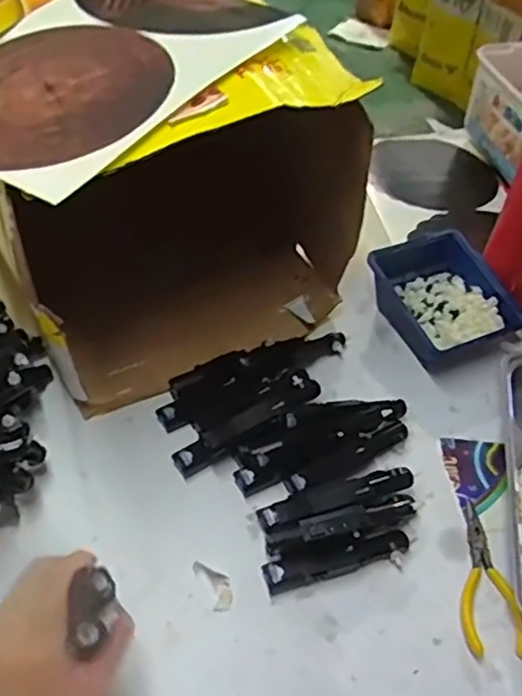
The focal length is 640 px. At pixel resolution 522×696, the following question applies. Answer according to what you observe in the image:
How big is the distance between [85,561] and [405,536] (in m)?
0.267

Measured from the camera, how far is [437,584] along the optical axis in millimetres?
485

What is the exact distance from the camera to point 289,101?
0.475 meters

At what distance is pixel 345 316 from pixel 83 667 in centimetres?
41.7

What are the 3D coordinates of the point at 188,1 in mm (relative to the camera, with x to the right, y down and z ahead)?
(-59, -285, 551)

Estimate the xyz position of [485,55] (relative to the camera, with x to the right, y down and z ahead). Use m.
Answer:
(0.285, -0.369, 0.820)

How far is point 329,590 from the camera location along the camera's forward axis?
485 millimetres

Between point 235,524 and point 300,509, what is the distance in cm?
6.1

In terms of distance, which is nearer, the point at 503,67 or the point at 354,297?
the point at 354,297

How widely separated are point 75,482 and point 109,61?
0.331 metres

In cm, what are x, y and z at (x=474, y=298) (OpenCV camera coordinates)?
(21.8, -4.9, 64.2)

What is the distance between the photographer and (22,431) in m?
0.543

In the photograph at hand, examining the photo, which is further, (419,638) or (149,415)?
(149,415)

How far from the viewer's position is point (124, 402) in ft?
1.945

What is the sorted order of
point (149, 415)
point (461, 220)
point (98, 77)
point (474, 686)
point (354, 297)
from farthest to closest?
point (461, 220), point (354, 297), point (149, 415), point (98, 77), point (474, 686)

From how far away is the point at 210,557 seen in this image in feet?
1.631

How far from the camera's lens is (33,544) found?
0.501 m

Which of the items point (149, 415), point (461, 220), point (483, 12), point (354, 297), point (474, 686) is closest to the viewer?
point (474, 686)

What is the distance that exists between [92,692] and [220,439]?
229 millimetres

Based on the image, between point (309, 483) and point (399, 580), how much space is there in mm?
106

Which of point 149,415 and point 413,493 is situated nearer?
point 413,493

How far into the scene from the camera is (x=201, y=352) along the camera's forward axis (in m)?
0.653

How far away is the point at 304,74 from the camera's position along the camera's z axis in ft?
1.675
